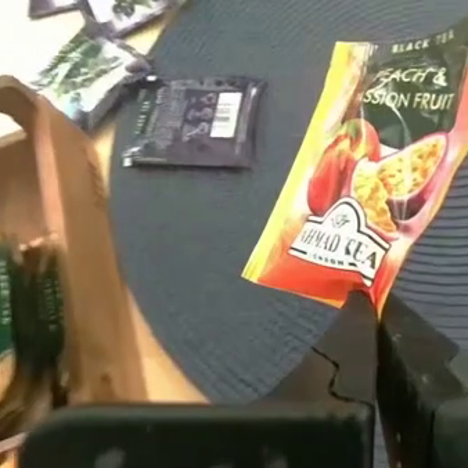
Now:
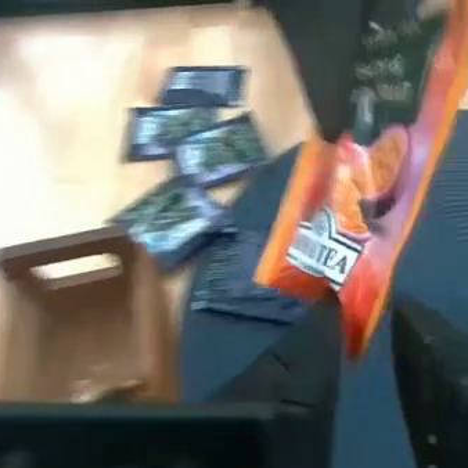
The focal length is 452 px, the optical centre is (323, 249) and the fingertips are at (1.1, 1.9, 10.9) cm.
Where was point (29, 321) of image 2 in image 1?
out of view
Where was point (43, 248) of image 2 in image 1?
out of view
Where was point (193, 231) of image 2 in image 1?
[113, 84]
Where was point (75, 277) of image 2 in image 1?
out of view
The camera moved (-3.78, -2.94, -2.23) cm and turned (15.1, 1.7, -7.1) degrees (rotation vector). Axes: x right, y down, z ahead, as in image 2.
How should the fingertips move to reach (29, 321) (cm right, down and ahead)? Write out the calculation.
Match in image 1: out of view, so can't triangulate
Depth ≈ 24.1 cm
Right of the camera ≈ -15.9 cm
Down from the camera ≈ 3.9 cm
From the fingertips = (right, down, depth) − fingertips = (-15.9, 3.9, 24.1) − (1.1, 1.9, 10.9) = (-17.0, 2.0, 13.2) cm
Would closing now pinch that exact spot? no
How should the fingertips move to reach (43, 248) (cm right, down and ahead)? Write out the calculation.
Match in image 1: out of view, so can't triangulate
Depth ≈ 22.7 cm
Right of the camera = (x − centre x) × depth / focal length = (43 − 323) × 22.7 / 452 = -14.1 cm
Down from the camera = (y − centre y) × depth / focal length = (248 − 249) × 22.7 / 452 = -0.1 cm
From the fingertips = (right, down, depth) − fingertips = (-14.1, -0.1, 22.7) − (1.1, 1.9, 10.9) = (-15.2, -2.0, 11.8) cm
Would closing now pinch that exact spot? no
